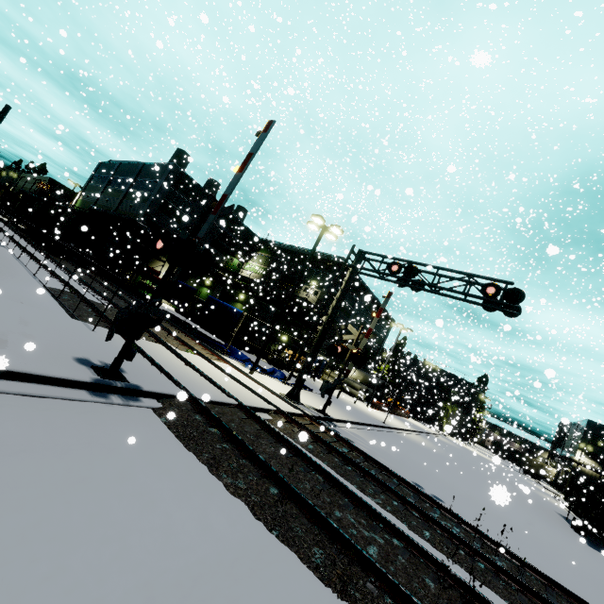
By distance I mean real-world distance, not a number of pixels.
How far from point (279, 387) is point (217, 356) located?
403cm

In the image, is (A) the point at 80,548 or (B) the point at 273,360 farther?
(B) the point at 273,360

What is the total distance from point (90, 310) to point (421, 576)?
14.3 metres

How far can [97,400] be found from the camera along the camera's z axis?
6254 mm

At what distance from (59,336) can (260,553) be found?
7.59 meters

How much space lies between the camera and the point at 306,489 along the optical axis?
22.4 feet

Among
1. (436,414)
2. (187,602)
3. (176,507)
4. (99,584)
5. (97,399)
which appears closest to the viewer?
(99,584)

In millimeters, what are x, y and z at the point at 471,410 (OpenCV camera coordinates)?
(37092, 23660, 66125)

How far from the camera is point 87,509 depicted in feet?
12.0

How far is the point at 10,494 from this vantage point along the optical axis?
3.37m

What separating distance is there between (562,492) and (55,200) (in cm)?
11768

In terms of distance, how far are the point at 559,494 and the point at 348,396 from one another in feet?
133

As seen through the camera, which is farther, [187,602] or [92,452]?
[92,452]

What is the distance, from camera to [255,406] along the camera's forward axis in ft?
35.7

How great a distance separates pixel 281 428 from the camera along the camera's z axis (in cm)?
1070

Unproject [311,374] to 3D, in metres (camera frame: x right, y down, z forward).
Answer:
(1.20, 8.73, 36.53)

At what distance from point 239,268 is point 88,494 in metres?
43.5

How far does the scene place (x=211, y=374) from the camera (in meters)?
12.6

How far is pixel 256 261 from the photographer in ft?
151

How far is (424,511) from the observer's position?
849 centimetres

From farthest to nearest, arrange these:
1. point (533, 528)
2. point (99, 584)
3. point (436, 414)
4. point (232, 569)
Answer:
point (436, 414) → point (533, 528) → point (232, 569) → point (99, 584)

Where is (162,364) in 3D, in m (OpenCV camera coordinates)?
(-4.77, 2.15, 10.35)

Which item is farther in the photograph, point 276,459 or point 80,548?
point 276,459
